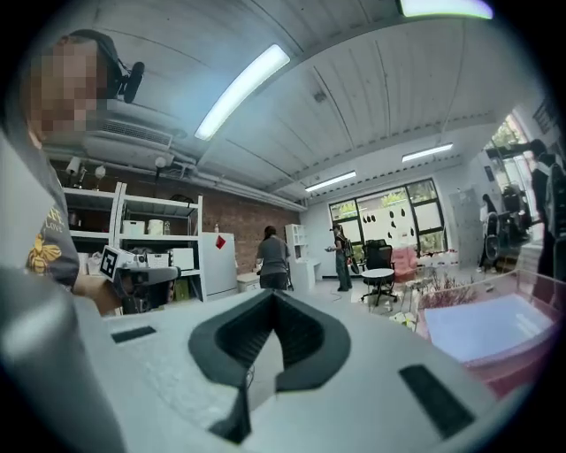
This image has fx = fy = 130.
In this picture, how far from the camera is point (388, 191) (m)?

3.39 metres

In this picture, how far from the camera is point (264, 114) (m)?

1.42 metres

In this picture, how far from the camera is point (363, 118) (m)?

1.43 metres

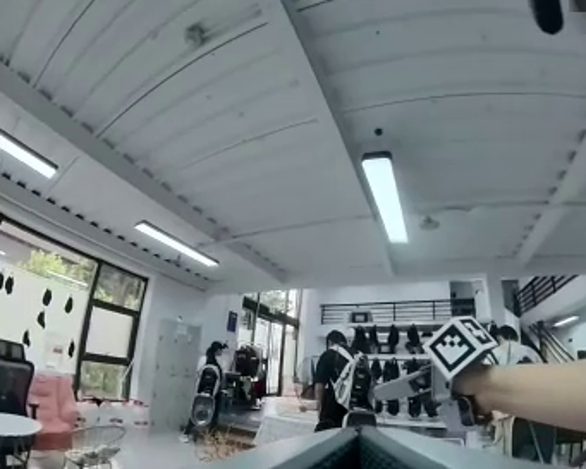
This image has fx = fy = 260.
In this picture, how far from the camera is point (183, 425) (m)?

3.56 metres

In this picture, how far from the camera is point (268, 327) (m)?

6.28 metres

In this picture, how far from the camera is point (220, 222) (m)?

3.37 metres

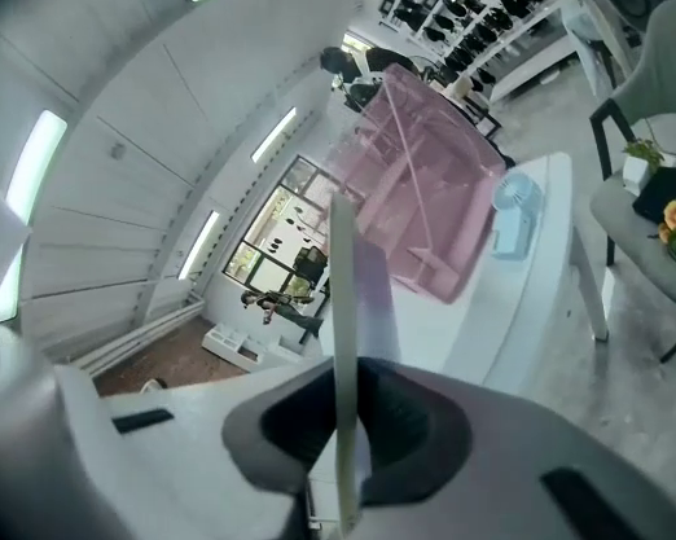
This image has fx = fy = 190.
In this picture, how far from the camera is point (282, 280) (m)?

4.82 metres

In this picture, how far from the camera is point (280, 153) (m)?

4.23 metres

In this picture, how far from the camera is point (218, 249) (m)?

4.19 metres

